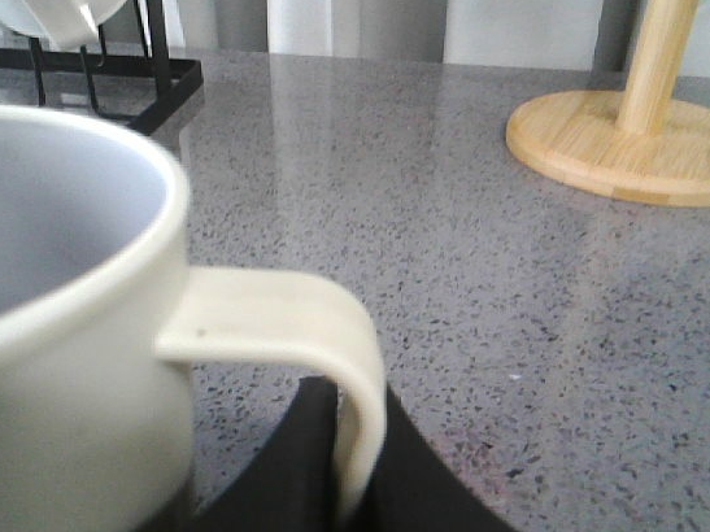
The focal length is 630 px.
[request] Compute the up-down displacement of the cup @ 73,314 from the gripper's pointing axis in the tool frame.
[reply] Up 44 mm
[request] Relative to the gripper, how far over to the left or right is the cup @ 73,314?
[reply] Left 29 mm
